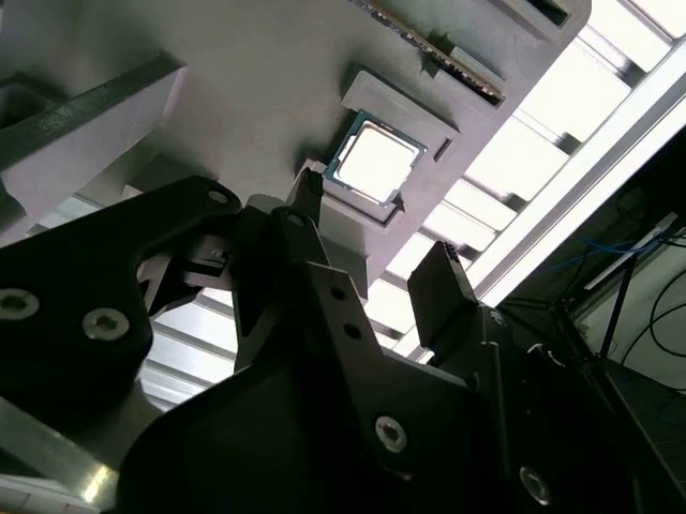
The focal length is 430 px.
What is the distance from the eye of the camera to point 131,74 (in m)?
0.16

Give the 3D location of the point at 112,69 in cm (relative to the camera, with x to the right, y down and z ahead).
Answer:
(-10.7, -8.6, 19.4)

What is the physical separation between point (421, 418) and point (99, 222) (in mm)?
71

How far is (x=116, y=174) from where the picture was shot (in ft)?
0.74

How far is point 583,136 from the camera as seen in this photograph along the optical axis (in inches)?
8.54

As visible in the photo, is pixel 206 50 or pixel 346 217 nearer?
pixel 206 50

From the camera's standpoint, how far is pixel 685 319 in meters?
1.23

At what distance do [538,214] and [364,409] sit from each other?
0.703 ft

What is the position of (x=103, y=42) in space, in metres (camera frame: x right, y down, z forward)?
(-0.107, -0.095, 0.188)

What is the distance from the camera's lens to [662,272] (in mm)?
1134

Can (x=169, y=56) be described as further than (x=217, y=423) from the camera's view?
Yes

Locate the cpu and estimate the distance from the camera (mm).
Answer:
(375, 160), 204 mm

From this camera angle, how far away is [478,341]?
110 mm

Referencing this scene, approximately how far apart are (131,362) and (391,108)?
164mm

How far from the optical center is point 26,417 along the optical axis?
0.06 meters

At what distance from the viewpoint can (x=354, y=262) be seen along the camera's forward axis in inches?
9.47

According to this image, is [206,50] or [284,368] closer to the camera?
[284,368]
